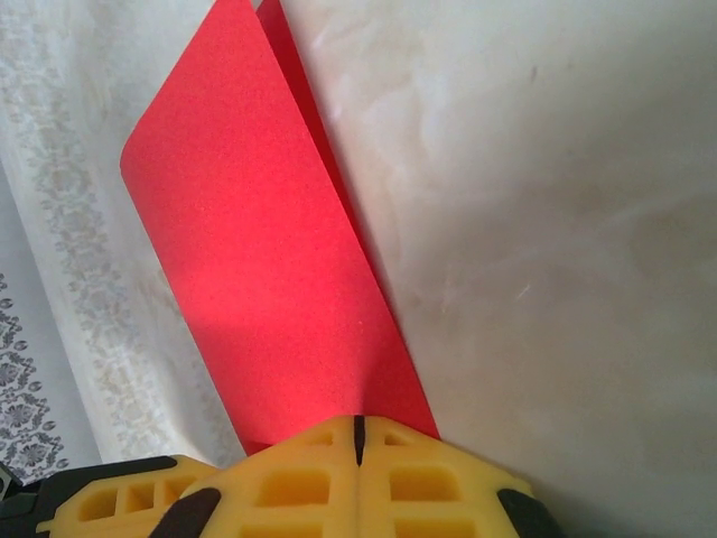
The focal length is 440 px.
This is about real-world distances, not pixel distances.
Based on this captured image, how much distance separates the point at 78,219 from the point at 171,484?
19.8 cm

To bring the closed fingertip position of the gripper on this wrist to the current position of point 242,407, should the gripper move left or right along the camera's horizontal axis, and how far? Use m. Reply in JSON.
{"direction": "left", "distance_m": 0.038}

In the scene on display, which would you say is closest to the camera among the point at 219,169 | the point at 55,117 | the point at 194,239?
the point at 219,169

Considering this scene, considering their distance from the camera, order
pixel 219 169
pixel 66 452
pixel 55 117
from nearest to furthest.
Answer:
pixel 219 169
pixel 55 117
pixel 66 452

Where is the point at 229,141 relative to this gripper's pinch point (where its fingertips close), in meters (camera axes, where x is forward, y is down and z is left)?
(0.007, -0.065, 0.030)

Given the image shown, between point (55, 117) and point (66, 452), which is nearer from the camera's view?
point (55, 117)

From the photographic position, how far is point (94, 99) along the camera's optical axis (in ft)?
0.591

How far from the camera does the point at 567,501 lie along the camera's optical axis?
6.3 centimetres

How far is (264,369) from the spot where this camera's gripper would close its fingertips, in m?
0.041

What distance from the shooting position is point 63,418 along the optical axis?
0.609 meters

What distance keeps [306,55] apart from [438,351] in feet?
0.186

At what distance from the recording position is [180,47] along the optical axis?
11.2 centimetres

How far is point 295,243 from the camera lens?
9.3 centimetres

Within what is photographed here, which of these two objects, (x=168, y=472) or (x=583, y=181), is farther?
(x=168, y=472)

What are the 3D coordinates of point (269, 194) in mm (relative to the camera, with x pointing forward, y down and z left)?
(95, -17, 19)

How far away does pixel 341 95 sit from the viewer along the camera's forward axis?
74 millimetres

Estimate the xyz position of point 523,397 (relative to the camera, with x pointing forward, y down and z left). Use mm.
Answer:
(64, 18, -24)

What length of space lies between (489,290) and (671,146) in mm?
28

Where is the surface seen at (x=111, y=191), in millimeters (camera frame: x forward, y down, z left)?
(197, -37, 112)

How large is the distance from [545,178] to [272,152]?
0.056 m

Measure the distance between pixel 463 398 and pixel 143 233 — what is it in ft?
0.499

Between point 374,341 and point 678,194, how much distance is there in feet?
0.176

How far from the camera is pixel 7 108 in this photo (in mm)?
369

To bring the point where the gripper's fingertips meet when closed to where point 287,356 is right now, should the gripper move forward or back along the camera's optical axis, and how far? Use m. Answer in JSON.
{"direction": "forward", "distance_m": 0.018}

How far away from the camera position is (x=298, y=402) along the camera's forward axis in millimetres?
113

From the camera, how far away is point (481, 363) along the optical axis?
6.8 centimetres

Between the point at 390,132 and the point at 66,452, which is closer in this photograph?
the point at 390,132
